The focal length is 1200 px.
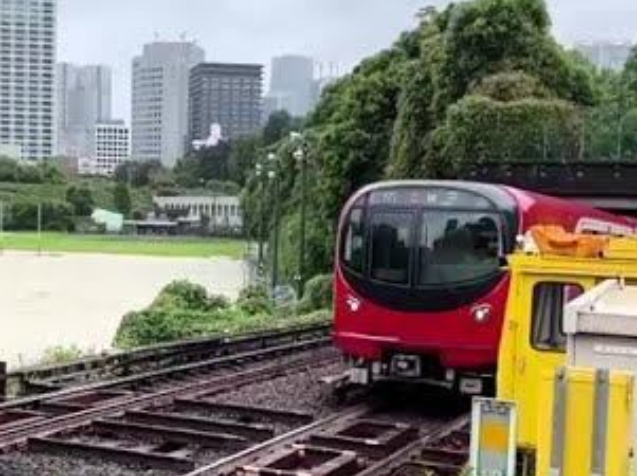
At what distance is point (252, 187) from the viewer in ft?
263

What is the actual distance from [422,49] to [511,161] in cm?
1429

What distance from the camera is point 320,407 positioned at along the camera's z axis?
1569 centimetres

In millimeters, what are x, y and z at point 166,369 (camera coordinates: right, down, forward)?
(-2364, 2041, 18555)

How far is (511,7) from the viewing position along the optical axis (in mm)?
39983

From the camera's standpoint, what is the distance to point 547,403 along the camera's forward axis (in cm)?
613

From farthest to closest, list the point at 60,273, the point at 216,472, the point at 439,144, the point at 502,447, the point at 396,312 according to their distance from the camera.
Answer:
1. the point at 60,273
2. the point at 439,144
3. the point at 396,312
4. the point at 216,472
5. the point at 502,447

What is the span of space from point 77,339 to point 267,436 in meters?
22.3

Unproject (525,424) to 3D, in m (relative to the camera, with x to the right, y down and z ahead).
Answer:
(1.65, 1.49, 9.79)

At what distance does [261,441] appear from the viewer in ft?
42.8

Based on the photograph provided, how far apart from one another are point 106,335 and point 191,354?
16680 millimetres

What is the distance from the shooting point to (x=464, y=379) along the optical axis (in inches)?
600

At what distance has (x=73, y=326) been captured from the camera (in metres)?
38.9

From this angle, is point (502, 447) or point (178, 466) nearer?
point (502, 447)

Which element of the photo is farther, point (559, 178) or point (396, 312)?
point (559, 178)

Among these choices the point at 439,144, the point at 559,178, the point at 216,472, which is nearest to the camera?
the point at 216,472

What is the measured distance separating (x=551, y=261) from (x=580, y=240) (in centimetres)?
68

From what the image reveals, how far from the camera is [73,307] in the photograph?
46.6m

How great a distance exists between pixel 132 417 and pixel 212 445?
149cm

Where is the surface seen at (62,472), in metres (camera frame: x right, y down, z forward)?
(-2.41, 2.22, 11.13)

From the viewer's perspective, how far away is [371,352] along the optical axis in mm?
15590

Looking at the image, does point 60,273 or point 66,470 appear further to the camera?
point 60,273

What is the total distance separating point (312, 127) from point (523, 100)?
36740 millimetres
